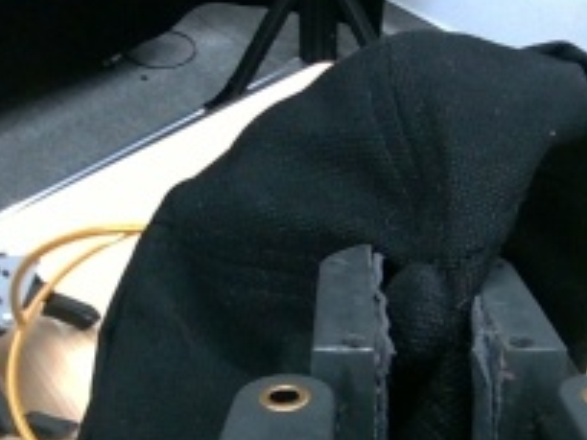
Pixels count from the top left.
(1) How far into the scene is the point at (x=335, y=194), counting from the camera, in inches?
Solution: About 4.9 inches.
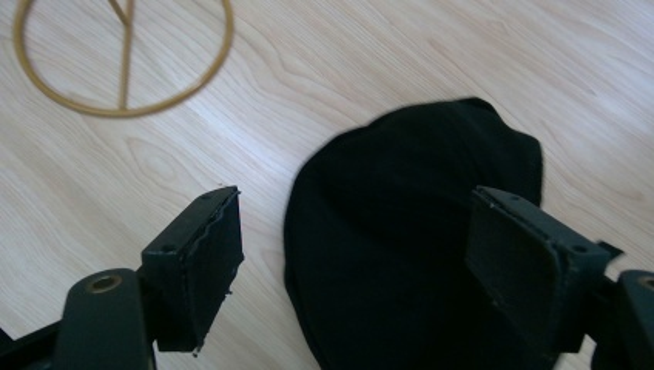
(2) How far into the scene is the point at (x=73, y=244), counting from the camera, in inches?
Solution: About 8.5 inches.
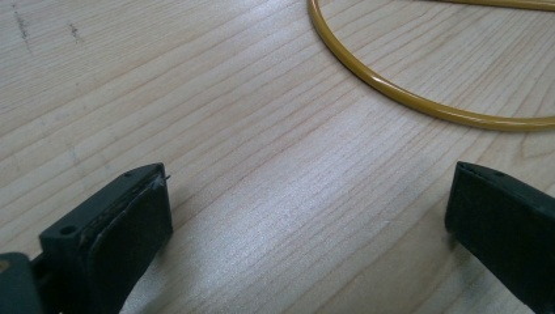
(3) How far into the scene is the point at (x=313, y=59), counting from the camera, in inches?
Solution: About 5.2 inches.
